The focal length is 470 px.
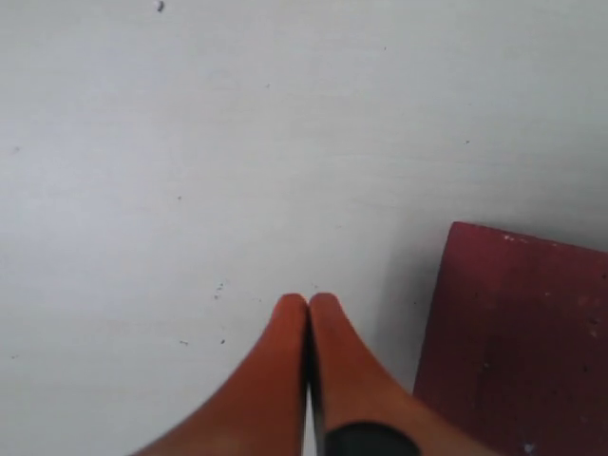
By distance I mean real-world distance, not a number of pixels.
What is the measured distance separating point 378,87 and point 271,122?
4.7 cm

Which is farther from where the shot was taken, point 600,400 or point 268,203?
point 268,203

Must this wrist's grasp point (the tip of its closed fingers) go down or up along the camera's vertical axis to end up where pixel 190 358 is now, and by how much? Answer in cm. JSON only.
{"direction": "down", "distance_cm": 3.1}

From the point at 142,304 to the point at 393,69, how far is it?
0.14 m

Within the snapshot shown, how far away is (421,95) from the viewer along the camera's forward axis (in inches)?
7.75

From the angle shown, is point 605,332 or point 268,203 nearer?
point 605,332

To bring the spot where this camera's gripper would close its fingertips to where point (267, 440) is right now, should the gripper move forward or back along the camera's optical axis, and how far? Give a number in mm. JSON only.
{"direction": "back", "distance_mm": 59}

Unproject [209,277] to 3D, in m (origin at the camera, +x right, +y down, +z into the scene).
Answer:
(-0.039, 0.029, 0.194)

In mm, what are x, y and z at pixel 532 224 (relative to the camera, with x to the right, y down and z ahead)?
(98, 8, 202)

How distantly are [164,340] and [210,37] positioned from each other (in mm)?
125

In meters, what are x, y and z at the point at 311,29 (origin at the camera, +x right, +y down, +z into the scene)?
(0.003, -0.073, 0.193)

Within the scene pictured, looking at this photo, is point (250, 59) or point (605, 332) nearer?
point (605, 332)

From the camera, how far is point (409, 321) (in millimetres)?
200

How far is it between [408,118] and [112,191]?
0.411 ft

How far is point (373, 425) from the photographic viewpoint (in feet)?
0.21

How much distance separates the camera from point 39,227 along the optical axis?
0.619 feet

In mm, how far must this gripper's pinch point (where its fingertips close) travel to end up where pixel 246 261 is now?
79

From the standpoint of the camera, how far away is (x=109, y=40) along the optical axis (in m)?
0.19

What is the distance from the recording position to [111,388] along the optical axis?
193 millimetres

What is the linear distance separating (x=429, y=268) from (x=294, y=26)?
0.12 metres

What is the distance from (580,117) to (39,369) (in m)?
0.25

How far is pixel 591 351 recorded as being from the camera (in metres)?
0.14

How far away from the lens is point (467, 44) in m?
0.20

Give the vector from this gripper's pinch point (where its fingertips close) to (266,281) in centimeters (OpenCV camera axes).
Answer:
(-1.7, -0.1, 7.5)

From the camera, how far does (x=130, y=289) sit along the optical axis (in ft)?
0.63
